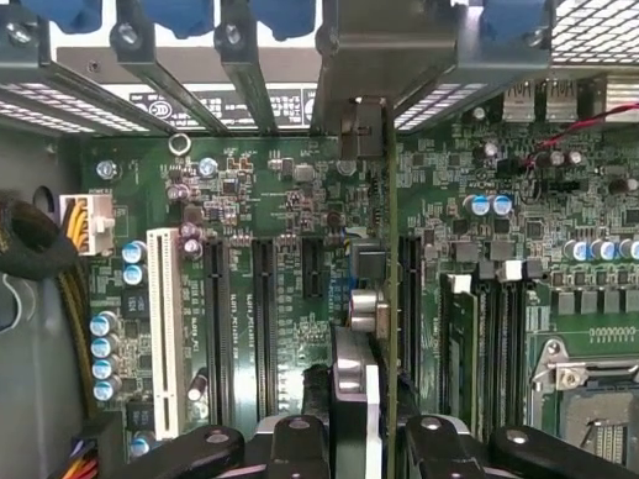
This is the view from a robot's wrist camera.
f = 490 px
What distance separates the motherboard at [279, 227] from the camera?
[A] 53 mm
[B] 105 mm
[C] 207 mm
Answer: [C] 207 mm
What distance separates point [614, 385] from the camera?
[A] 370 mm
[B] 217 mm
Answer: [B] 217 mm
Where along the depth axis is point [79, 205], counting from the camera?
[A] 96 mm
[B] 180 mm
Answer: [B] 180 mm
